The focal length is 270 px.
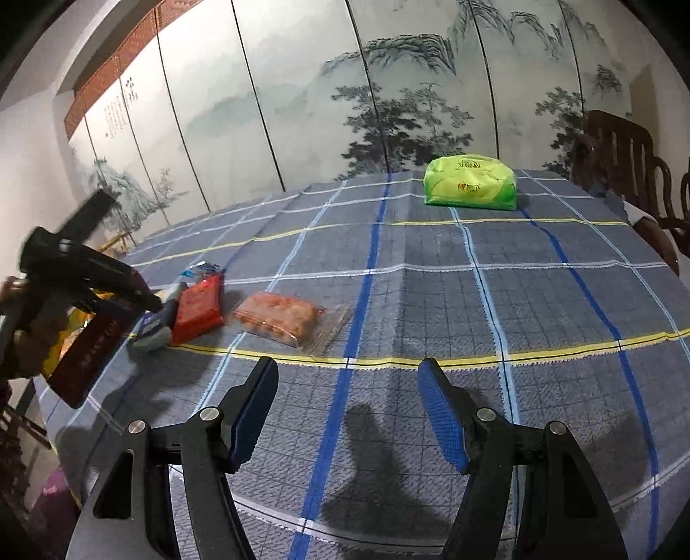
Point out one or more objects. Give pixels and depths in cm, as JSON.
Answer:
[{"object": "lime-green bag", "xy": [470, 183], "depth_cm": 31.0}]

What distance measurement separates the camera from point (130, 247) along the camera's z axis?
1663 mm

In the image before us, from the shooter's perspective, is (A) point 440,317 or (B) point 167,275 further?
(B) point 167,275

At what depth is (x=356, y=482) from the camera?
4.33 inches

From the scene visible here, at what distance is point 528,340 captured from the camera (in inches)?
5.87

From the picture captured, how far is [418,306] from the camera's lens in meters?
0.204

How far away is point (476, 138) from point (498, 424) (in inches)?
45.31

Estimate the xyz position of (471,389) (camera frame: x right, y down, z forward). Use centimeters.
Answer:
(7.4, 5.7, 13.7)

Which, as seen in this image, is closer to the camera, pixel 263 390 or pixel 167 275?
pixel 263 390

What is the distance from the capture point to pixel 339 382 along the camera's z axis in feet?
0.540

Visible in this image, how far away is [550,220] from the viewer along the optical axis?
268mm

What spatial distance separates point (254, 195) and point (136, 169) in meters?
1.017

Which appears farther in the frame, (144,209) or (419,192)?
(144,209)

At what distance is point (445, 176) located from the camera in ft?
1.068

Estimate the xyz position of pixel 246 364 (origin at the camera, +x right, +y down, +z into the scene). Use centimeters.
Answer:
(-7.8, 5.7, 19.3)

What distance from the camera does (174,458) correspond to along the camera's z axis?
5.6 centimetres

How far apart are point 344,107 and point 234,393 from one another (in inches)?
43.24

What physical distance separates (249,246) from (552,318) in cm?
39.4
